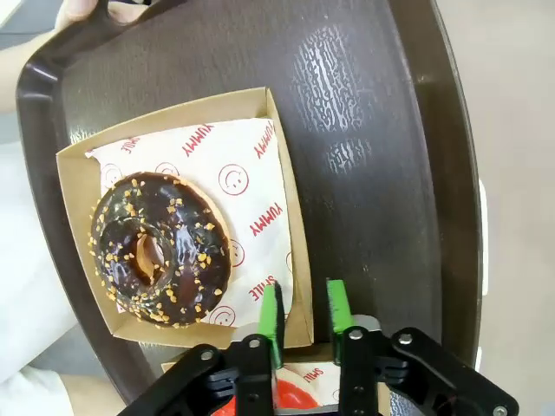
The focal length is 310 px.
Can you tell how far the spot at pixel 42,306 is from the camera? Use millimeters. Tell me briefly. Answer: Its depth is about 369 mm.
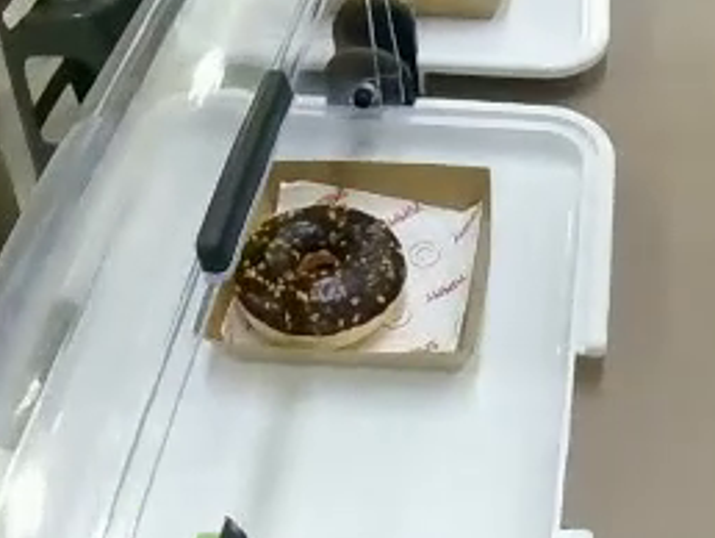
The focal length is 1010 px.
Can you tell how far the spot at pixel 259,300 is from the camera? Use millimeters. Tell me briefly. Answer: Its depth is about 532 mm.
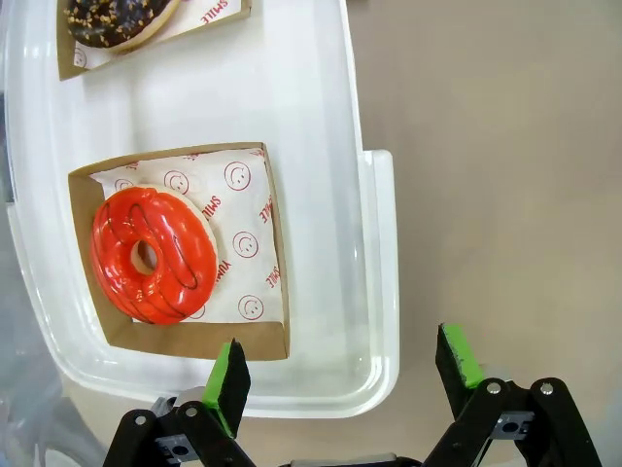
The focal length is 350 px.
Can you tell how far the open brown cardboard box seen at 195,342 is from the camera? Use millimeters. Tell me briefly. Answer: Its depth is about 229 mm.
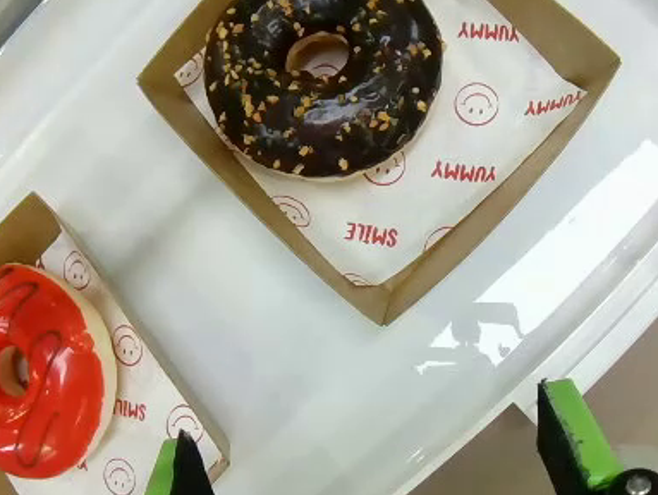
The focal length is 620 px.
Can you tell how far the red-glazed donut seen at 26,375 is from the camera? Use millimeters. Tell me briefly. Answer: Its depth is about 248 mm.
